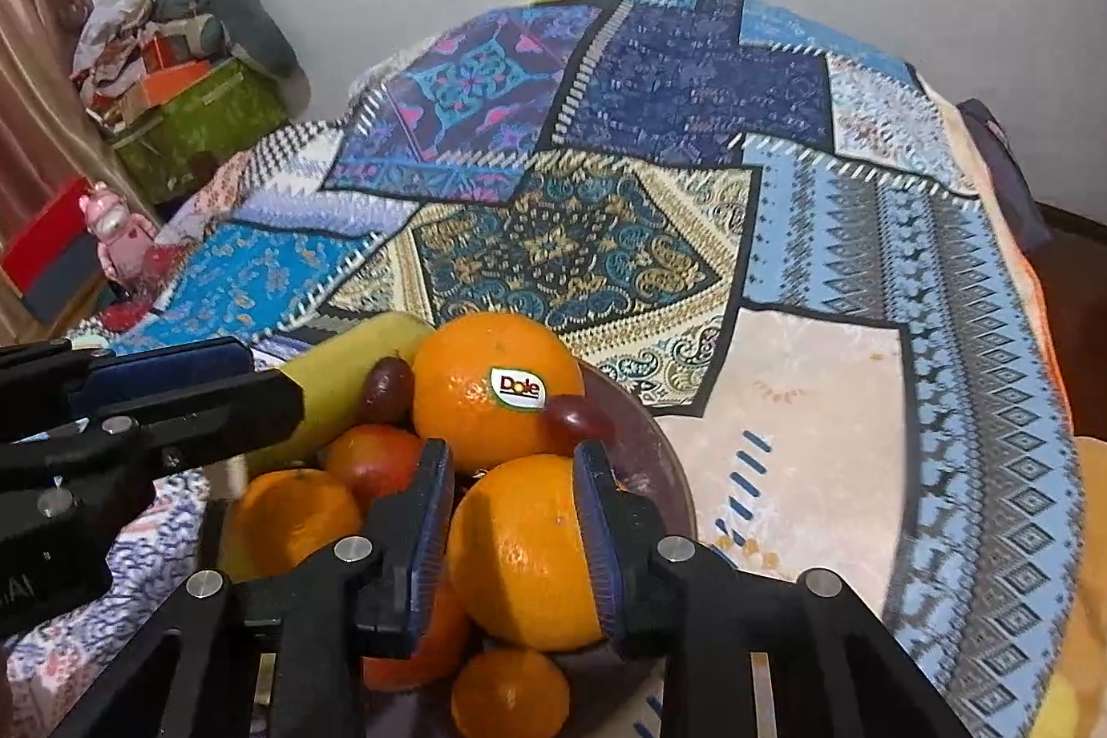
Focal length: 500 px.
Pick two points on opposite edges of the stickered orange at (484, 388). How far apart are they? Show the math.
True size ≈ 6.3 cm
Edge pixels: (412, 411), (577, 361)
Apparent size = √((577 - 412)² + (411 - 361)²) = 172 px
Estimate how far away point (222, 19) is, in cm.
106.8
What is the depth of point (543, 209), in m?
0.320
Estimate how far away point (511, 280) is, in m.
0.277
